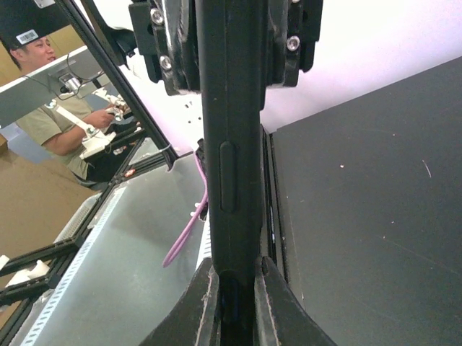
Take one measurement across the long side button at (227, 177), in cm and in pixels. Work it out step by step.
Real span ≈ 1.8 cm
Endpoints: (226, 140), (228, 212)
Apparent span = √((228 − 226)² + (212 − 140)²) = 72 px
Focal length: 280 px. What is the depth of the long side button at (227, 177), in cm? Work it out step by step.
Depth = focal length × real span ÷ apparent span = 280 × 1.8 ÷ 72 = 7.0 cm
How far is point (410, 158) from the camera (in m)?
0.451
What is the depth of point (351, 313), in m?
0.313
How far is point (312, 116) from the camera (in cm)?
71.6
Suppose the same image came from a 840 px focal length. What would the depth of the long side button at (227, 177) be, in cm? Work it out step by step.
Depth = focal length × real span ÷ apparent span = 840 × 1.8 ÷ 72 = 21.0 cm
